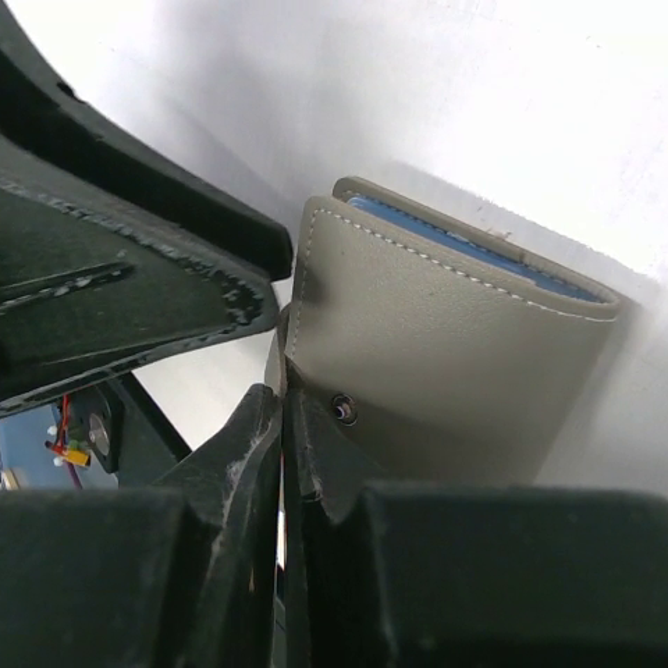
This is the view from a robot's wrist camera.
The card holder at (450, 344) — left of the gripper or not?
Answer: no
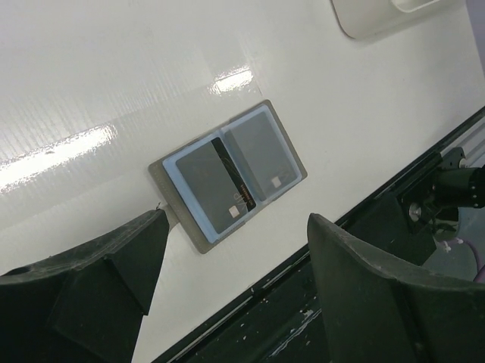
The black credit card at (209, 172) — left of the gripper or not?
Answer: yes
